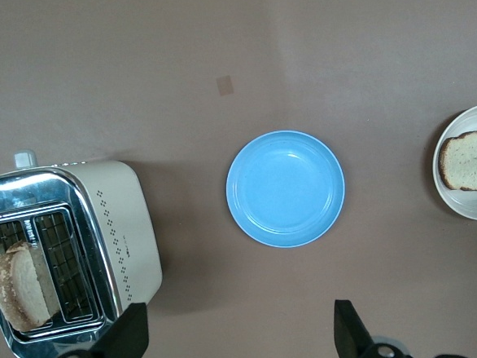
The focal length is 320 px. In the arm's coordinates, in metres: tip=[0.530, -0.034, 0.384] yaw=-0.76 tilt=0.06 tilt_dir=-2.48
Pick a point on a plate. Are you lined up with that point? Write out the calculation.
Plate: pixel (285, 183)
Where the gripper would land: (259, 190)
Error right in the picture ≈ 0.045 m
Error up in the picture ≈ 0.012 m
Picture right, in the arm's axes = (cos(yaw), sin(yaw)) = (cos(-0.76), sin(-0.76)) = (0.725, -0.689)
Picture up, in the arm's axes = (-sin(yaw), cos(yaw)) = (0.689, 0.725)
Move = error right × picture right + error up × picture up = 0.045 × (0.725, -0.689) + 0.012 × (0.689, 0.725) = (0.041, -0.022) m
Goal = tip + move = (0.530, -0.034) + (0.041, -0.022) = (0.571, -0.056) m
Length of the move = √(0.041² + (-0.022)²) = 0.047 m
Lined up (within 0.02 m)? 0.047 ≥ 0.02, so no
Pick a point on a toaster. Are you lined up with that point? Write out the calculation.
Toaster: pixel (82, 211)
Where the gripper would land: (259, 190)
Error right in the picture ≈ -0.206 m
Error up in the picture ≈ 0.008 m (measured in the arm's xy plane; from this camera angle, the point appears below the landing spot)
Picture right, in the arm's axes = (cos(yaw), sin(yaw)) = (cos(-0.76), sin(-0.76)) = (0.725, -0.689)
Picture up, in the arm's axes = (-sin(yaw), cos(yaw)) = (0.689, 0.725)
Move = error right × picture right + error up × picture up = -0.206 × (0.725, -0.689) + 0.008 × (0.689, 0.725) = (-0.144, 0.148) m
Goal = tip + move = (0.530, -0.034) + (-0.144, 0.148) = (0.386, 0.114) m
Length of the move = √((-0.144)² + 0.148²) = 0.206 m
Lined up (within 0.02 m)? 0.206 ≥ 0.02, so no
